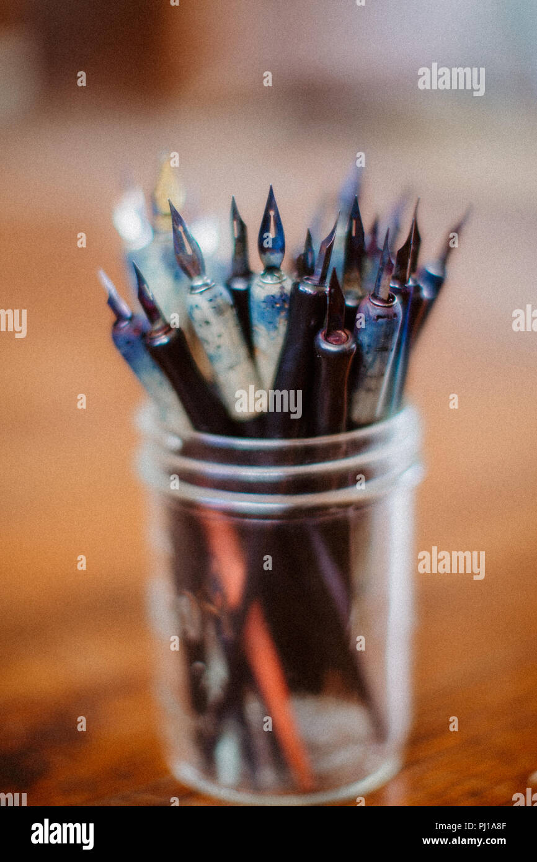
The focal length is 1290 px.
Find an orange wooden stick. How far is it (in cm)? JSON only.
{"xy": [258, 647], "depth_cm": 38.5}
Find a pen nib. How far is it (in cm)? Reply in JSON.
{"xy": [355, 247], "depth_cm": 37.3}
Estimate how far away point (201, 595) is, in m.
0.390
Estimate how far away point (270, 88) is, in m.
0.440
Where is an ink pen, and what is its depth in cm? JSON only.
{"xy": [301, 343], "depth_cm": 36.4}
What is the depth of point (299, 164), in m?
0.446
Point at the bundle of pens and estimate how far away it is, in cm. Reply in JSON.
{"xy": [265, 402], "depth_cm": 37.4}
